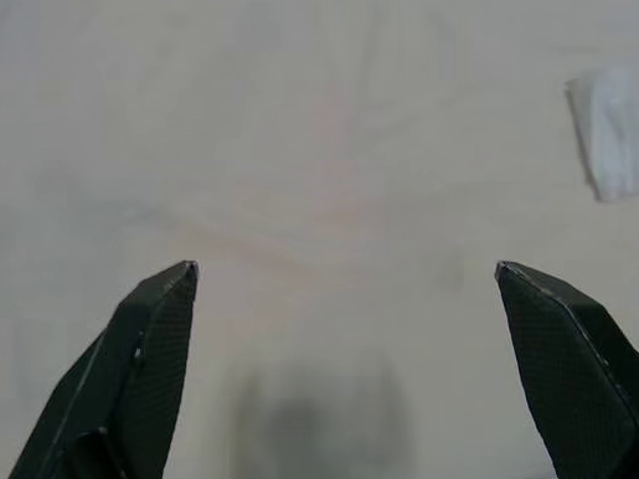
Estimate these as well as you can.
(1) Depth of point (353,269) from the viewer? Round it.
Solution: 34 cm.
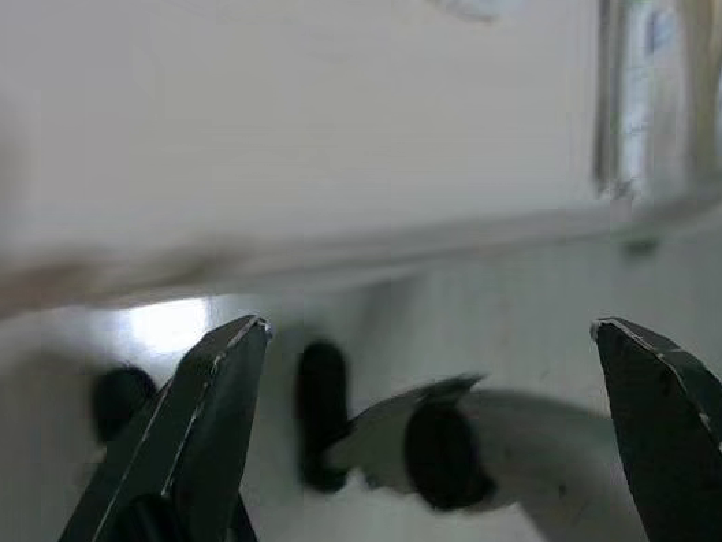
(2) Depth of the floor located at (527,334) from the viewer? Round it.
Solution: 89 cm.
